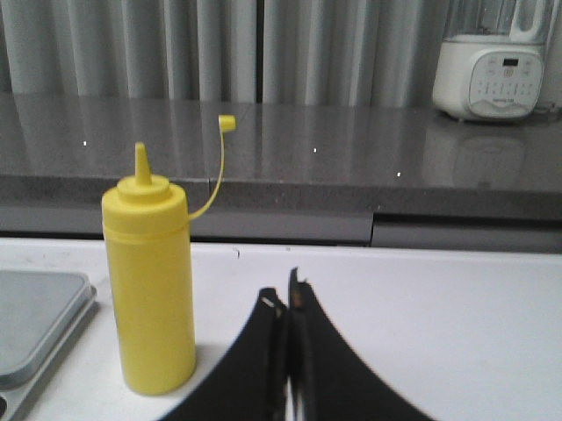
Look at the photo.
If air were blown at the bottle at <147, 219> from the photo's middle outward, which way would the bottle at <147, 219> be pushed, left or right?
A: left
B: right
A
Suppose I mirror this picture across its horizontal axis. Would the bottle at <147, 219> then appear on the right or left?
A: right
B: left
B
